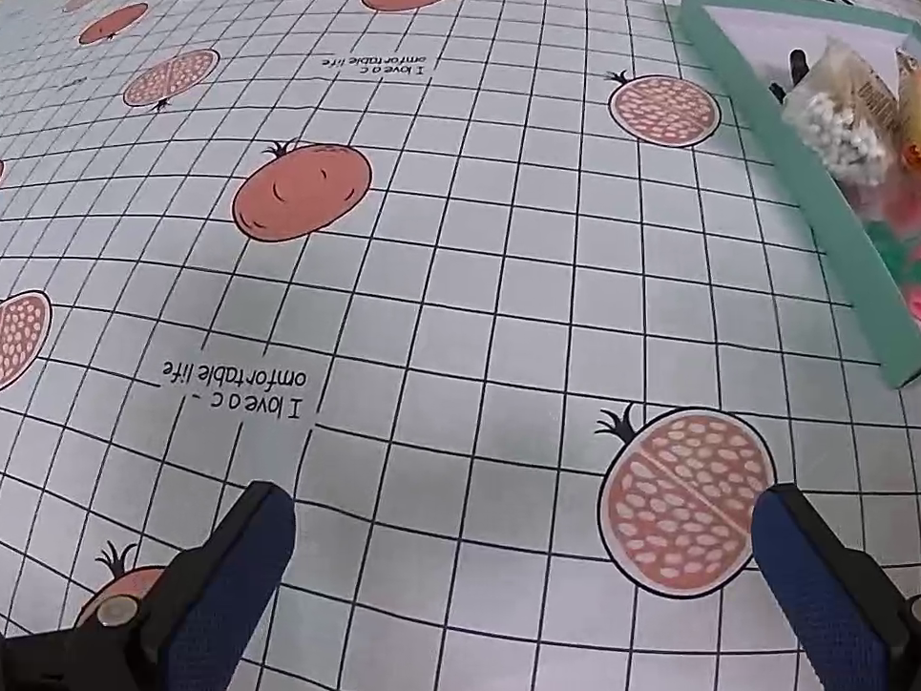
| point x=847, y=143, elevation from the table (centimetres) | 5 |
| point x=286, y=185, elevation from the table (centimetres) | 0 |
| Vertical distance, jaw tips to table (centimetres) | 6 |
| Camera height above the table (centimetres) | 19 |
